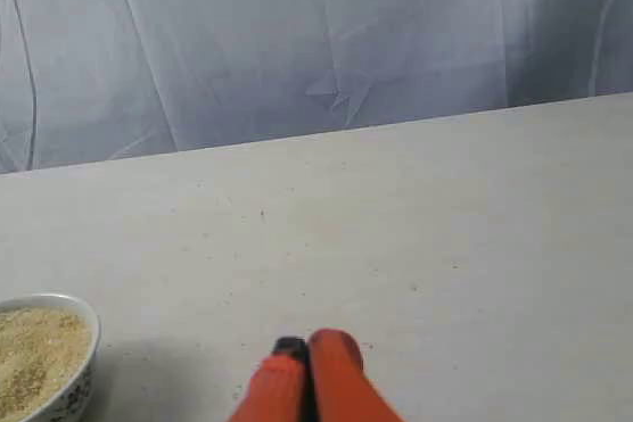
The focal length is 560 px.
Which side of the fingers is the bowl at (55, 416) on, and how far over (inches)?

5.4 left

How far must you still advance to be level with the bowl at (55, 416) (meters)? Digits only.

0.160

